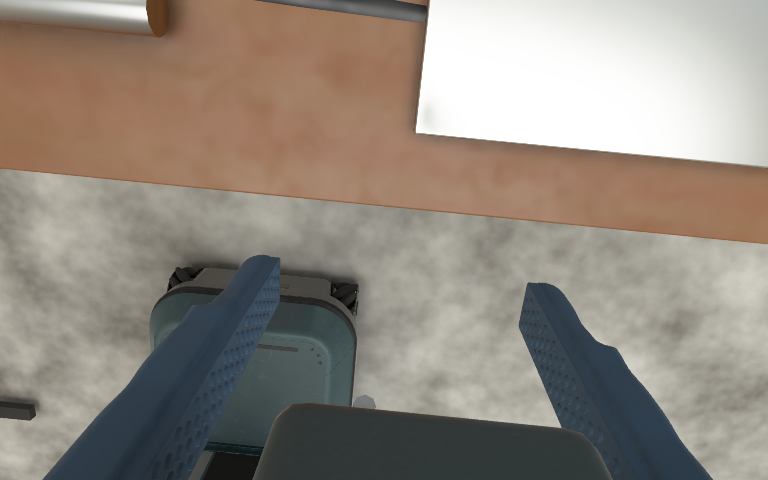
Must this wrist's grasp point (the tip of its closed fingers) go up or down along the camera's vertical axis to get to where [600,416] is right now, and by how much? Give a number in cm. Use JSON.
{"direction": "down", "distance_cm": 1.9}

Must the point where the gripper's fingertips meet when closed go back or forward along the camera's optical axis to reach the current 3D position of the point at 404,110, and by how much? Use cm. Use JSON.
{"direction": "forward", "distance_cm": 14.0}

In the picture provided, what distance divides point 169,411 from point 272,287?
0.067 m

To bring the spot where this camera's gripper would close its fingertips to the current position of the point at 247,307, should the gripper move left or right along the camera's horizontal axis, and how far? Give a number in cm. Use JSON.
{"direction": "left", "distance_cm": 4.1}

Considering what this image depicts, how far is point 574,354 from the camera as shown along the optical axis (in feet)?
0.406

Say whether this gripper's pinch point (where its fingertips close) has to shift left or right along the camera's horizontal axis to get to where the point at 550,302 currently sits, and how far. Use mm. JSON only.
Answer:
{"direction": "right", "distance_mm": 44}

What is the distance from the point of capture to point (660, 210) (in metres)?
0.323

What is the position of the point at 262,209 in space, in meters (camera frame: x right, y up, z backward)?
(-0.305, 0.077, -1.259)

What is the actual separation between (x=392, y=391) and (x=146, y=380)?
1.393 m

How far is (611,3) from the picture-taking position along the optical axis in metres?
0.276

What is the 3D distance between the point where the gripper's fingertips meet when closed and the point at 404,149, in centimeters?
16.6

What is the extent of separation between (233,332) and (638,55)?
10.86 inches

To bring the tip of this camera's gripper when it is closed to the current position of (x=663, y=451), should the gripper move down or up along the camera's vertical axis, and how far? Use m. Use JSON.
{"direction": "down", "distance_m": 0.022}

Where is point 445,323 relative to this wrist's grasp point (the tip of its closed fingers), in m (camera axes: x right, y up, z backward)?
(0.160, -0.207, -1.181)

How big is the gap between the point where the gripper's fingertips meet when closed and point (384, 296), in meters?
1.168

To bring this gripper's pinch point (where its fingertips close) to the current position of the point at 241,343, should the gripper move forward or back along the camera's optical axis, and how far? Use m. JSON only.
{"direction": "back", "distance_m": 0.040}

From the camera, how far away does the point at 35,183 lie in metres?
1.258

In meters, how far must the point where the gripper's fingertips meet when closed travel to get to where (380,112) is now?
0.171

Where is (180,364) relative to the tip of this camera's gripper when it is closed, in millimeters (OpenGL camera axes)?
(-48, -8, 64)

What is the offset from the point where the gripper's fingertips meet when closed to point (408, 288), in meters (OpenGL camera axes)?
(0.059, -0.110, -1.150)
